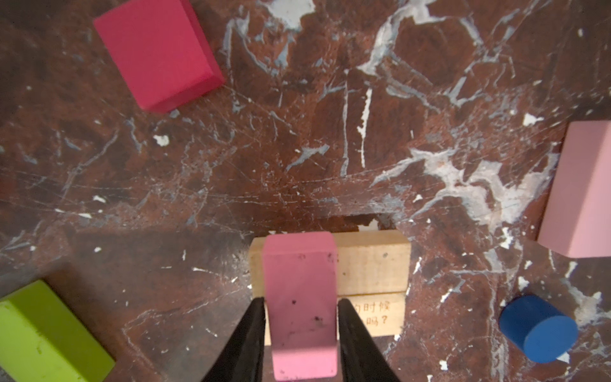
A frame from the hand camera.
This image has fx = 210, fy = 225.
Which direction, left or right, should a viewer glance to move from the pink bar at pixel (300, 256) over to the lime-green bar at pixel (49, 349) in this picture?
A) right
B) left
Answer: B
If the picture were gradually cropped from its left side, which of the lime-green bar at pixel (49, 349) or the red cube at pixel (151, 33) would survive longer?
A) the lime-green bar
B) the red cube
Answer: B
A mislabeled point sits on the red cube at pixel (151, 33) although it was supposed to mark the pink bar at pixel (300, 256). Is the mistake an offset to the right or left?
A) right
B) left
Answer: B
